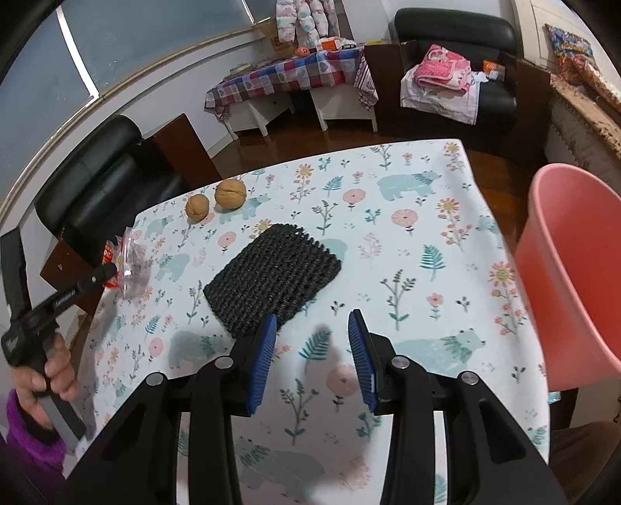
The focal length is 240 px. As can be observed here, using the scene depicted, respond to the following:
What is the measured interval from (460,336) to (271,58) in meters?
2.051

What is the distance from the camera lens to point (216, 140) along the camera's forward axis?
5.703 feet

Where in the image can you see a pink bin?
[575,272]

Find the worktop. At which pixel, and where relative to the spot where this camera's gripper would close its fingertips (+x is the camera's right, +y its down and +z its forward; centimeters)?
(408,241), offset (7.7, -4.8, 5.3)

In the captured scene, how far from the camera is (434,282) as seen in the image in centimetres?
15.6

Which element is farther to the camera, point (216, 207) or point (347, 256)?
point (216, 207)

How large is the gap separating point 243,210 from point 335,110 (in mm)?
1325

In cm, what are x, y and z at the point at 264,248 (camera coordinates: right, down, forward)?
(-4.0, -0.7, 19.9)

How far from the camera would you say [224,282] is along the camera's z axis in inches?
7.42

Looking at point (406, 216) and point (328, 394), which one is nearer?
point (328, 394)

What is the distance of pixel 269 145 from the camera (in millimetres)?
1556

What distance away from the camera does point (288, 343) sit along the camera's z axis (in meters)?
0.162

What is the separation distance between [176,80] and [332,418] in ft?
6.633

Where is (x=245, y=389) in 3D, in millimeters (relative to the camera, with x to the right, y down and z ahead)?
(-22, 45, 69)

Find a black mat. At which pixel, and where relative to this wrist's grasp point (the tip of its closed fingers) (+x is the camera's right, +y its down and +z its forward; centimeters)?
(271, 272), offset (-3.2, -2.4, 5.3)

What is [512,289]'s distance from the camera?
0.122m

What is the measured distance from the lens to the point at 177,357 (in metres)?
0.176

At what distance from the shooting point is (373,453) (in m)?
0.101

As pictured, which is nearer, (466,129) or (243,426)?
(243,426)

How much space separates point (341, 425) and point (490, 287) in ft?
0.449
